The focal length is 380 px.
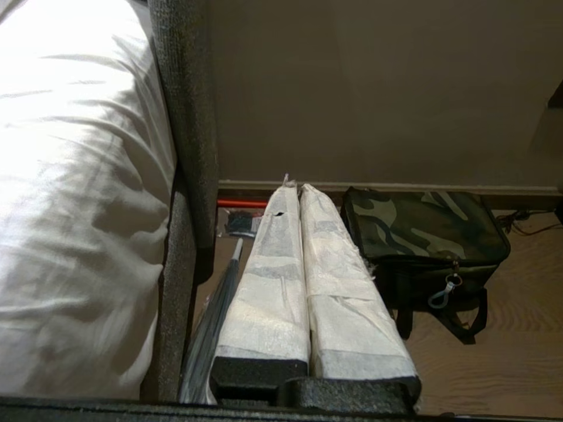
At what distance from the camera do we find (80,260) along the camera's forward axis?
0.896 ft

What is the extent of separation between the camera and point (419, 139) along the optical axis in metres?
0.923

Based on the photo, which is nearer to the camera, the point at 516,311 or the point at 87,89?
the point at 87,89

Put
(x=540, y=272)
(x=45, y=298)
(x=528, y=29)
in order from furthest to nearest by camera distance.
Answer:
(x=540, y=272), (x=528, y=29), (x=45, y=298)

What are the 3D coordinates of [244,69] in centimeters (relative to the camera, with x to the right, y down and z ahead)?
(-7.8, -29.0, 77.7)

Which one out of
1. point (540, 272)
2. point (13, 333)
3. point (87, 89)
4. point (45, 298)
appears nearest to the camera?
point (13, 333)

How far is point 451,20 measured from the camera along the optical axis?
0.727 metres

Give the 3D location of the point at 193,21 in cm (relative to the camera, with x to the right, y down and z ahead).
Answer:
(-11.8, -25.3, 50.2)

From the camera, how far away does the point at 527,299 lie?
0.891 metres

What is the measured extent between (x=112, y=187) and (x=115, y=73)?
0.466ft

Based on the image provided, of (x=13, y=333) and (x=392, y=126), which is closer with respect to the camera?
(x=13, y=333)

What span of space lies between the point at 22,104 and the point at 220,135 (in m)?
0.584

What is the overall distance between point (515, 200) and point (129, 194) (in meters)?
1.044

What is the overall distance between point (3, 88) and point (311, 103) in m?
0.615

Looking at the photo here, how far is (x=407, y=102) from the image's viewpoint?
85.1cm

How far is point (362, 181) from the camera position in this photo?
3.341ft

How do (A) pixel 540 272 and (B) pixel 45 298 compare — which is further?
(A) pixel 540 272

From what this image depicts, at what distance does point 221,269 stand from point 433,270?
463 mm

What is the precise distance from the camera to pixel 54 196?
272 mm

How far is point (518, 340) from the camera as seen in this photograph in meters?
0.818

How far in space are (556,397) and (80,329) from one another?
86.7 cm

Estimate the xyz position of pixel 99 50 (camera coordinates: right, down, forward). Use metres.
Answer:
(-0.199, -0.176, 0.405)

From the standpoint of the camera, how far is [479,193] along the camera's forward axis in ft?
3.434
